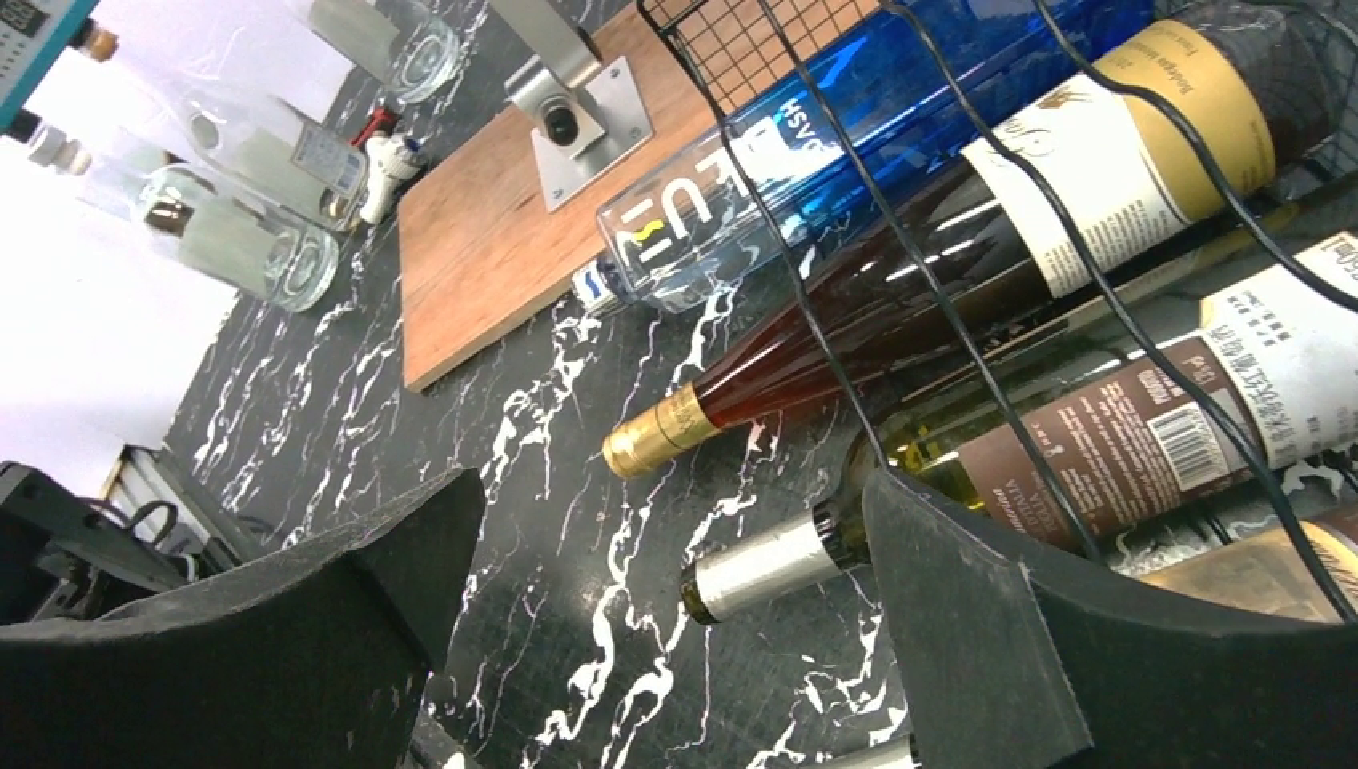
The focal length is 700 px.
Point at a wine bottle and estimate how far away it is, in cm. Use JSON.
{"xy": [1224, 56], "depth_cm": 23.3}
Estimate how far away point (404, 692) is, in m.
0.107
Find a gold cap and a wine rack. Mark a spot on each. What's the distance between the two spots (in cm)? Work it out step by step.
Gold cap: at (671, 428), depth ≈ 34.8 cm
Wine rack: at (742, 55), depth ≈ 46.6 cm
Gap across the image ≈ 24.9 cm
Depth gap = 46.6 − 34.8 = 11.8 cm
Straight-line distance = √(gap across the image² + depth gap²) = √(24.9² + 11.8²) = 27.6 cm
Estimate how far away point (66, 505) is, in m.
0.366
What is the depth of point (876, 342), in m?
0.301
